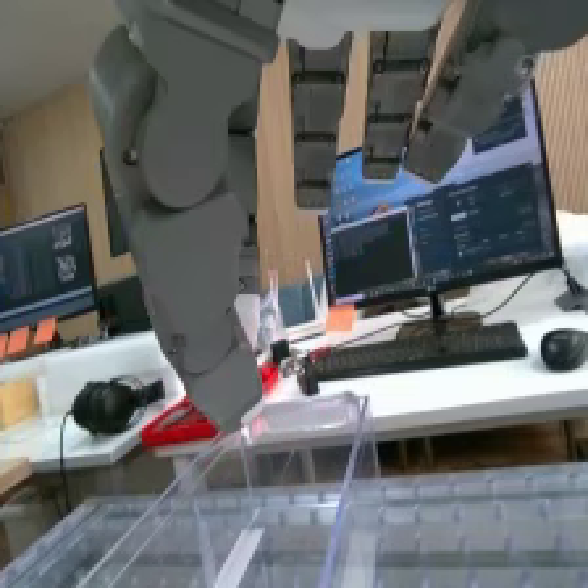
### Report the point-to-point distance between the keyboard located at <421, 353> and point <358, 108>.
a) 2.16 m
b) 3.49 m
a

### Which has more distance from the camera: the keyboard located at <421, 353> or point <565, 127>?
a) the keyboard located at <421, 353>
b) point <565, 127>
b

### How much further from the lens than point <114, 473> is point <416, 452>?
a) 0.60 m
b) 1.15 m
c) 2.20 m
d) 0.32 m
b

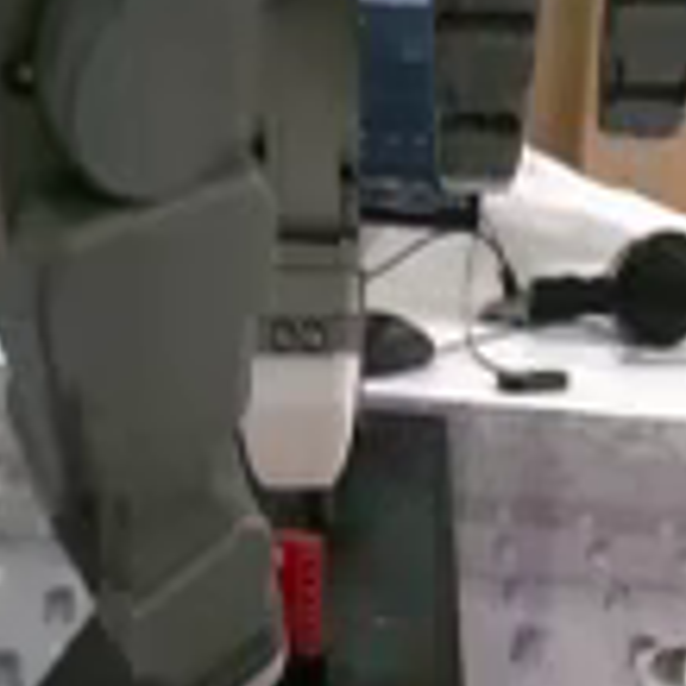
### Report the point-to-point distance between point <468, 626> and point <651, 179>.
a) 8.54 m
b) 1.34 m
c) 2.49 m
d) 4.61 m
c

### Which has more distance from the camera: point <468, 626> or point <512, 462>?
a) point <468, 626>
b) point <512, 462>
b

### How much further from the lens than point <569, 556> is point <651, 179>?
a) 2.25 m
b) 1.39 m
a

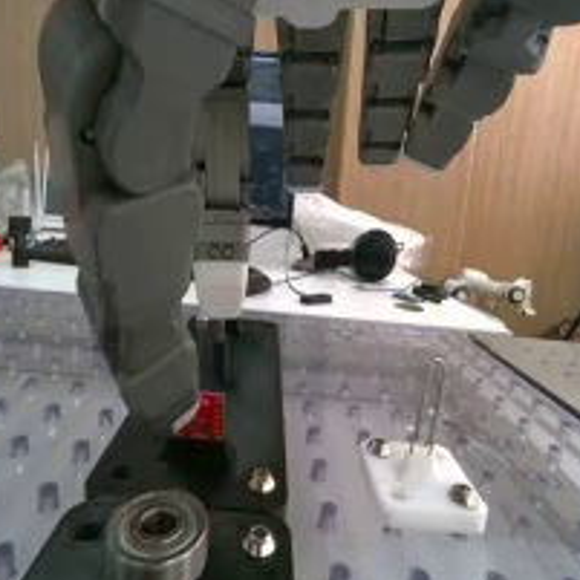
### Report the point-to-point distance between the black plate located at <255, 379> and point <500, 416>.
a) 0.08 m
b) 0.14 m
b

### Which has more distance from the camera: the black plate located at <255, 379> or the small red pcb board located at <206, 416>?
a) the small red pcb board
b) the black plate
b

### How much further from the lens than point <307, 434> is point <494, 359>?
a) 0.13 m
b) 0.24 m
a

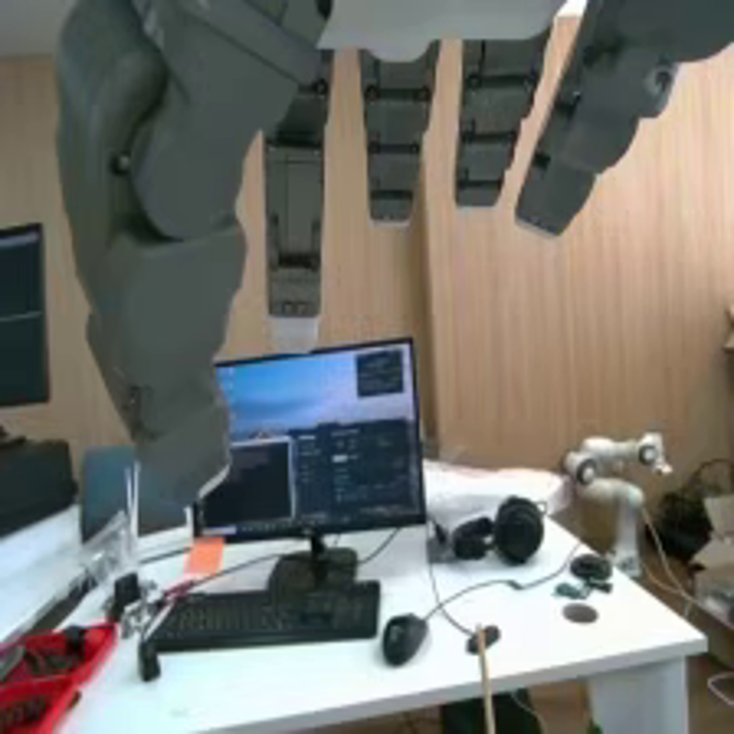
### Report the point-to-point distance between point <250, 627> and the keyboard located at <273, 614>.
a) 0.05 m
b) 0.09 m
c) 0.03 m
a

### Which has more distance from the camera: the keyboard located at <273, 614> or point <37, 525>?
a) point <37, 525>
b) the keyboard located at <273, 614>
a

### How much further from the lens than point <634, 519> is point <650, 368>?
a) 0.19 m
b) 0.39 m
b

